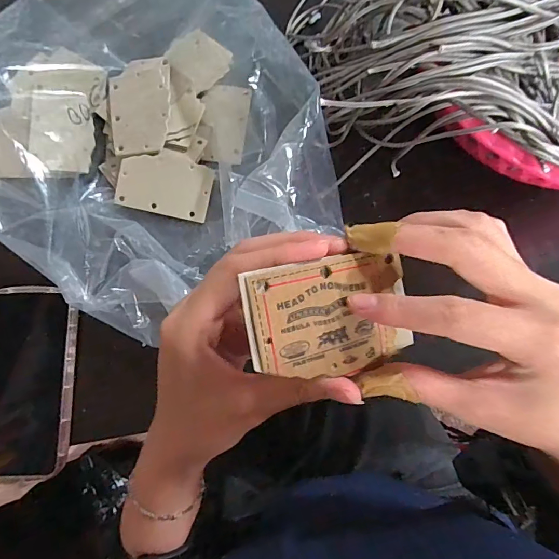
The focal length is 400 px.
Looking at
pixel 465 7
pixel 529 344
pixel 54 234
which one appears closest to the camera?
pixel 529 344

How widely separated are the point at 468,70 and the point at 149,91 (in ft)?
0.903

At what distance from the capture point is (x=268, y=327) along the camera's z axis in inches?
6.59

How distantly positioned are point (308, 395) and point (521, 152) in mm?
239

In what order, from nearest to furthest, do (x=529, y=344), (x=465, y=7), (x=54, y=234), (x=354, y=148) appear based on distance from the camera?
(x=529, y=344) < (x=465, y=7) < (x=54, y=234) < (x=354, y=148)

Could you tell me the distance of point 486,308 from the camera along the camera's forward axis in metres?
0.165

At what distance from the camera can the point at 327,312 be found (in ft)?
0.585

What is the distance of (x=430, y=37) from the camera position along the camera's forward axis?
0.294 m

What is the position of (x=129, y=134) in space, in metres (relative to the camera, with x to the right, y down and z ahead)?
(-0.139, -0.134, 0.377)

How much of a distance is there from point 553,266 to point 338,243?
1.044 feet

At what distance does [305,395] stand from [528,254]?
33.0cm

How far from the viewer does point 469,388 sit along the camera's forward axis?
0.606 feet

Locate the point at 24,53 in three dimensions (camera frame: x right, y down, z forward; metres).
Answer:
(-0.236, -0.209, 0.376)

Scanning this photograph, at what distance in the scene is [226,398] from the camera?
7.56 inches

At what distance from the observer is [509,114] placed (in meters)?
0.287

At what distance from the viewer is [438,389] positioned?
185mm

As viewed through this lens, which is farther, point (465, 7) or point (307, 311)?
point (465, 7)

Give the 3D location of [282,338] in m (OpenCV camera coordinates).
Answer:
(0.001, 0.025, 0.170)

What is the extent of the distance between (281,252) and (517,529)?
233mm

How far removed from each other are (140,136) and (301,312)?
286 mm

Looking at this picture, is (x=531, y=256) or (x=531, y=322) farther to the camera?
(x=531, y=256)

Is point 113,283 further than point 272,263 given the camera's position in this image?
Yes

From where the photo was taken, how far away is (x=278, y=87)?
33.5 centimetres
